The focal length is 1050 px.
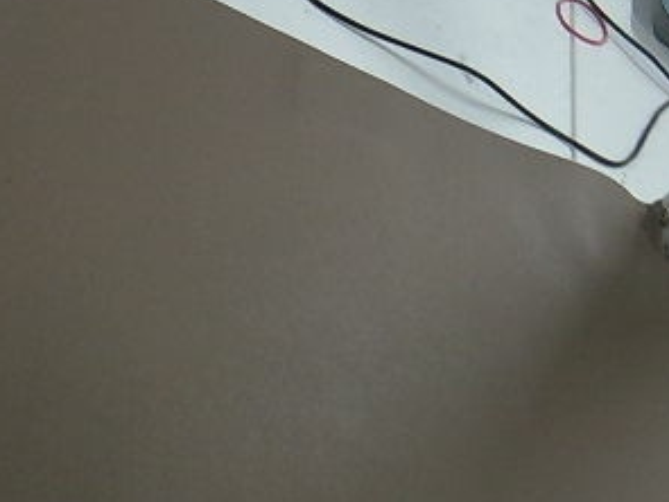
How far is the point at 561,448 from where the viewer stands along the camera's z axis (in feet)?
1.168

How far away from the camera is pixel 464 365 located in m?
0.357

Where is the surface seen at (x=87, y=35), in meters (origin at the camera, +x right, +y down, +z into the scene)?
(-0.083, -0.073, 0.360)

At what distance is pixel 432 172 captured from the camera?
1.322ft

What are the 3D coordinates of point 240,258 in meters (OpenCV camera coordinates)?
(-0.030, 0.003, 0.338)

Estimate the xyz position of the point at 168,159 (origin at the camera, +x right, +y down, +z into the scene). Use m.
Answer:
(-0.054, -0.030, 0.347)

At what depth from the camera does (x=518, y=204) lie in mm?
415

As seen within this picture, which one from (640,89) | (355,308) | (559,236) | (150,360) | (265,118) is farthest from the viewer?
(640,89)

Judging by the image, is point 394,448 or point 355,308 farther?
point 355,308

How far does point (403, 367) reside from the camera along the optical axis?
0.344 metres

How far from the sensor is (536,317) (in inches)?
15.19

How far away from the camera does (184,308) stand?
1.040ft

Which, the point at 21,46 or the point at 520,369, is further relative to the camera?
the point at 520,369

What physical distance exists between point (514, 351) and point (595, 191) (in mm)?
102

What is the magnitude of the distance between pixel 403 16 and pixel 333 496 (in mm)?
395

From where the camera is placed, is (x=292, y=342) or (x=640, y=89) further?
(x=640, y=89)

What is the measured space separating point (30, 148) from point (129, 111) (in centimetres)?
3.9

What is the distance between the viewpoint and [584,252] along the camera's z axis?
418 mm

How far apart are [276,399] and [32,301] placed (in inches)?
3.00

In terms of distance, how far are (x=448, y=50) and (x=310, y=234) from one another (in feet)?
1.024

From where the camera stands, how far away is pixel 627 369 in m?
0.393

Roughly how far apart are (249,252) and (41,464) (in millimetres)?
102

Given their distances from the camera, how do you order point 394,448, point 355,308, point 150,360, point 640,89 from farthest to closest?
point 640,89, point 355,308, point 394,448, point 150,360
